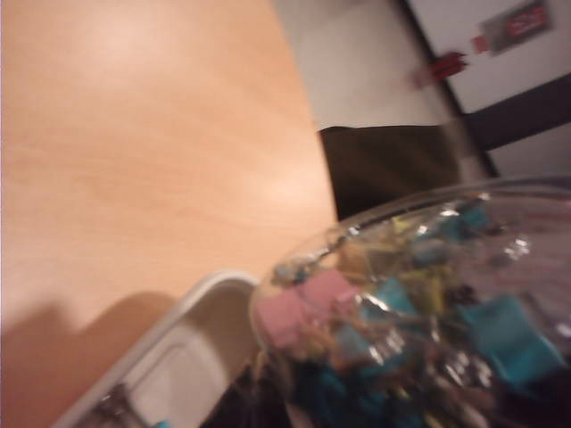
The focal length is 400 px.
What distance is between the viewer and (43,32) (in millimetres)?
219

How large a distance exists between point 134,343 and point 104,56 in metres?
0.171

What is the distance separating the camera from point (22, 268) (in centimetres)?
18.2

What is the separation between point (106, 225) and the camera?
8.67 inches

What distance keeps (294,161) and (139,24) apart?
0.182 metres

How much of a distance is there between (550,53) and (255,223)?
179.54 inches

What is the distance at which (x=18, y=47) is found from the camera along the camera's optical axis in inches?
8.07

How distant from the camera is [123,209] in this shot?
0.759 feet

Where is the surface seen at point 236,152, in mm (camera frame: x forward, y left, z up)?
(331, 46, 52)

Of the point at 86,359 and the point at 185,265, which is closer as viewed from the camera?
the point at 86,359

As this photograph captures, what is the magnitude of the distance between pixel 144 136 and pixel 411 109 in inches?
142.90

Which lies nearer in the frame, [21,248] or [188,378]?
[21,248]

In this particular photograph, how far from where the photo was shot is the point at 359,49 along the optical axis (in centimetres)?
286.5

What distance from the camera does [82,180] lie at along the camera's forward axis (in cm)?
21.6

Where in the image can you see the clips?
[428, 312]

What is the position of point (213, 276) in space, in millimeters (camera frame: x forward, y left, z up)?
(205, 40, -31)

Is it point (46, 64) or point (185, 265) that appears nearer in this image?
point (46, 64)

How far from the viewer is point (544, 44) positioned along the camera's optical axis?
381.1cm
